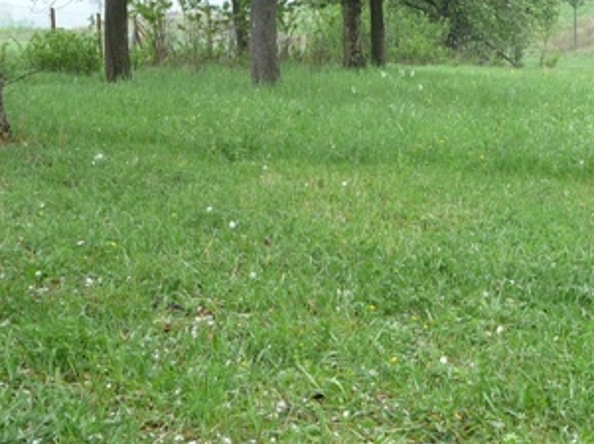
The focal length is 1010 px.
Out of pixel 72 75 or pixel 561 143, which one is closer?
pixel 561 143

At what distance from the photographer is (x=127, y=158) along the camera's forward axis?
11853 millimetres

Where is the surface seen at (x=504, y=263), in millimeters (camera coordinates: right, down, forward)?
(1596, 319, 7686)

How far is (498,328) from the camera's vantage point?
20.7ft

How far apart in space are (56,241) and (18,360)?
263 centimetres

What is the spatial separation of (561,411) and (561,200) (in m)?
5.47

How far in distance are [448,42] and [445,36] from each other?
3.41 feet

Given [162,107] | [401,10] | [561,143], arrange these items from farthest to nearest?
[401,10], [162,107], [561,143]

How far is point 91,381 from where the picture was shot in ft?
17.7

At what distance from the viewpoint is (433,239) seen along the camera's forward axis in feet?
27.7

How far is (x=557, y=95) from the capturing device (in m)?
19.1

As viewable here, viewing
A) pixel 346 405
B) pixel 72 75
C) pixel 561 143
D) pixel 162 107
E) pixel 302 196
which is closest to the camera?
pixel 346 405

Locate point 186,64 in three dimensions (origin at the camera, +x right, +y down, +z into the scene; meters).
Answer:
(-2.83, -4.04, 26.43)

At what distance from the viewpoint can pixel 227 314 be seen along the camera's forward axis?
654 cm

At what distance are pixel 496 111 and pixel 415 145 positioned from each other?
12.4 ft

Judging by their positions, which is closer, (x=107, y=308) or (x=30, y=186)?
(x=107, y=308)

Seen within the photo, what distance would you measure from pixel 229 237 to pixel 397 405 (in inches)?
140

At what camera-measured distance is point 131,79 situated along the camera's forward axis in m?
21.4

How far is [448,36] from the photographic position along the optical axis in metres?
45.5

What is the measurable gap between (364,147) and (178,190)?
344 centimetres

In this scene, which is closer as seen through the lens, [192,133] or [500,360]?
[500,360]

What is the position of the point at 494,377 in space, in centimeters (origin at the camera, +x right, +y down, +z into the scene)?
(109, 86, 545)

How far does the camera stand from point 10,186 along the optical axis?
33.8 feet
